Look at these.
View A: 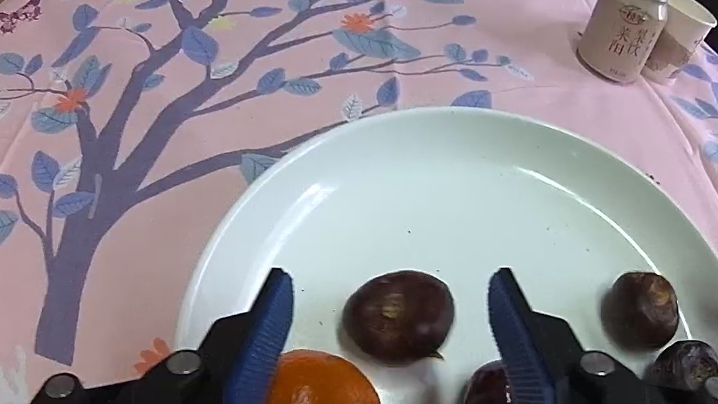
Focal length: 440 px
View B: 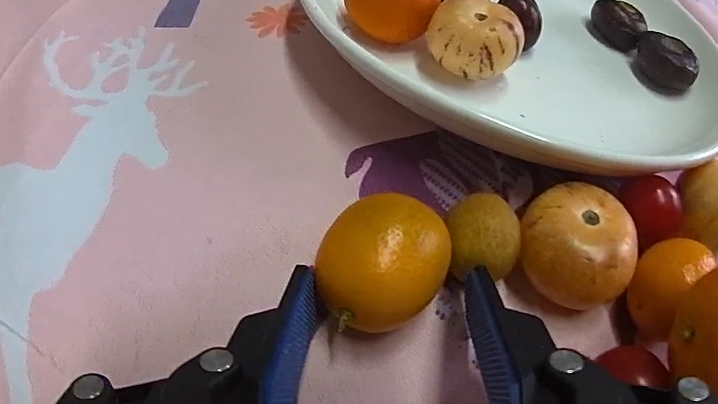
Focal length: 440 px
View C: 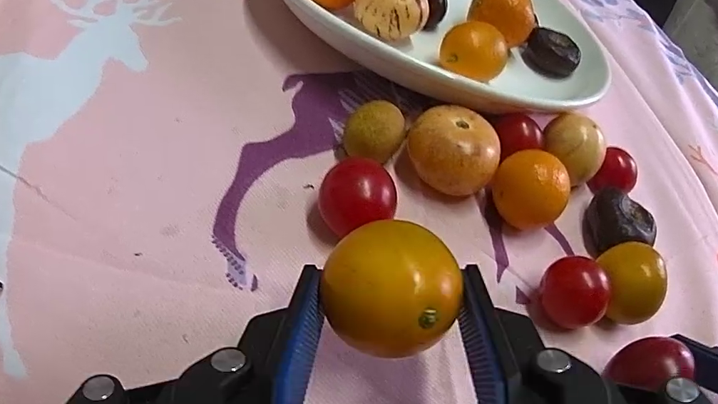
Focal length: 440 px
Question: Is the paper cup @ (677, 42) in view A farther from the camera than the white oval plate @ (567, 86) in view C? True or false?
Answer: true

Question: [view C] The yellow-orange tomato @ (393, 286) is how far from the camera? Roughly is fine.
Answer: roughly 4 inches

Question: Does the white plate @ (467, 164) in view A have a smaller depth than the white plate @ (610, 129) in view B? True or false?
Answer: false

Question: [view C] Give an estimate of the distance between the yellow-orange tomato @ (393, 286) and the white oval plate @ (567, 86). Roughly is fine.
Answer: roughly 9 inches

